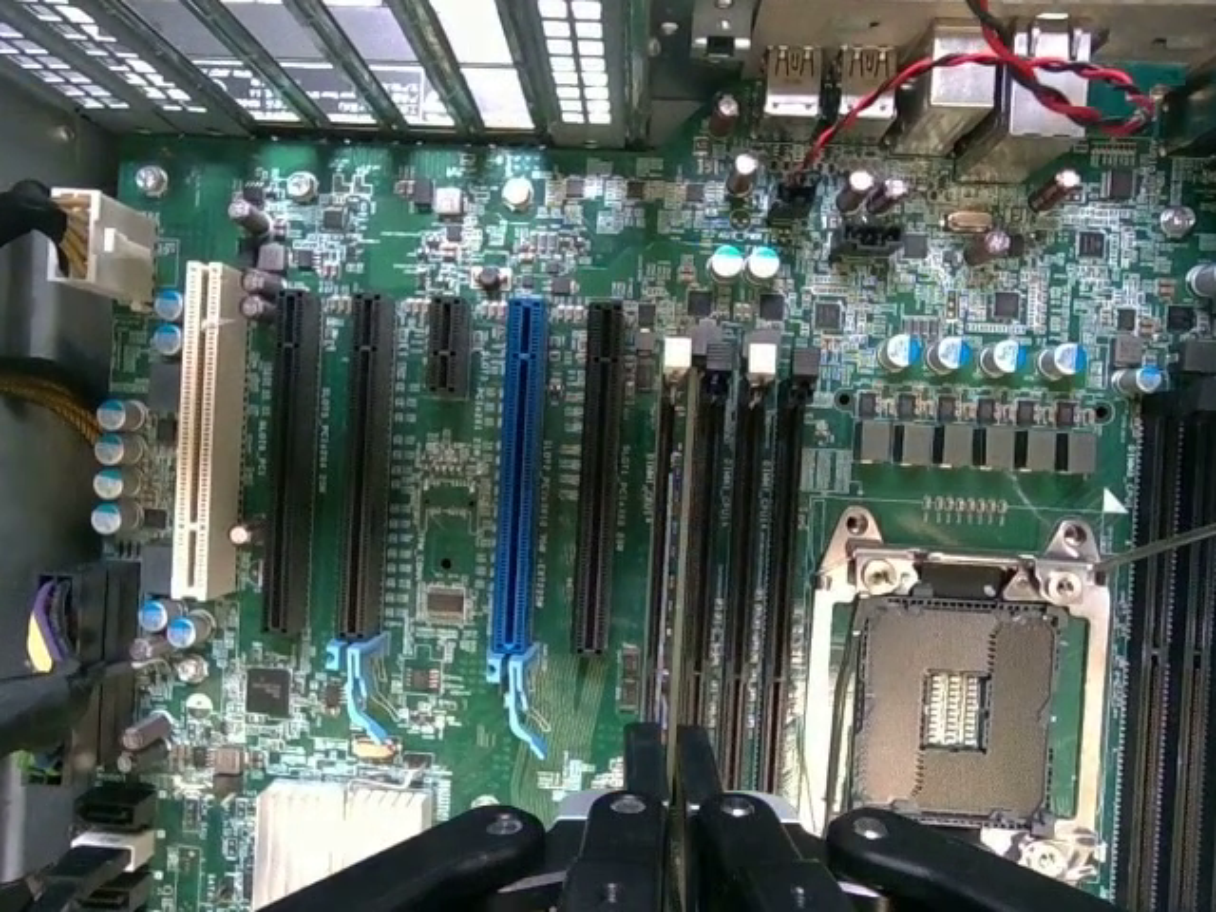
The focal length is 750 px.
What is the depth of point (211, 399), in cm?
18.8
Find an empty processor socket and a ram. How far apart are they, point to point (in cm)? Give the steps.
Empty processor socket: pixel (962, 694), depth ≈ 19.4 cm
Ram: pixel (673, 551), depth ≈ 19.7 cm
Gap in the image plane ≈ 8.4 cm
Depth gap = 19.7 − 19.4 = 0.3 cm
Distance = √(gap in the image plane² + depth gap²) = √(8.4² + 0.3²) = 8.4 cm
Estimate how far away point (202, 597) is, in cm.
18.8
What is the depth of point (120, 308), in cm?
20.3
